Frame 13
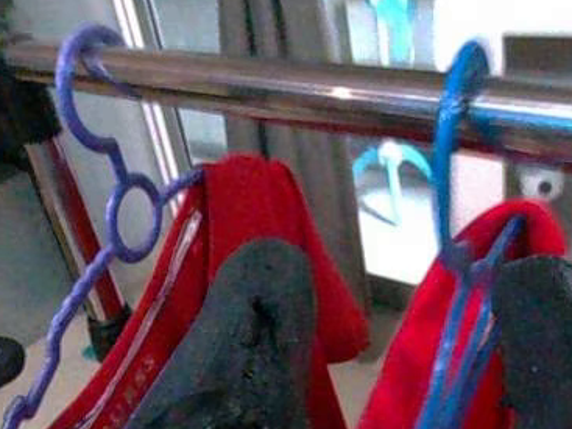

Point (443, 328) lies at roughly 19.7 cm from the camera.
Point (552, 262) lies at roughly 8.7 cm from the camera.
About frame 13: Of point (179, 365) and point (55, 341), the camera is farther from point (55, 341).
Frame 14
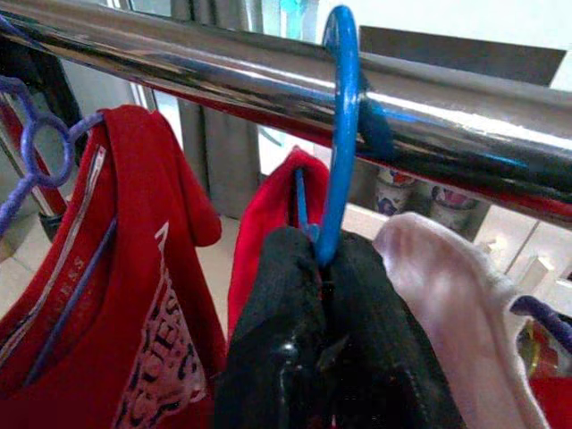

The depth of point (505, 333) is 13.8 cm.
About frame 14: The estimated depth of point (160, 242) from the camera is 33.6 cm.
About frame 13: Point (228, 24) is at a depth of 107.2 cm.
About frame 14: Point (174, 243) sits 36.7 cm from the camera.
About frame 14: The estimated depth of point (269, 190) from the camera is 17.8 cm.
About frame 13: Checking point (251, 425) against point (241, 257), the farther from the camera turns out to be point (241, 257).
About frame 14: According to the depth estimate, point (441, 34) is 42.1 cm from the camera.
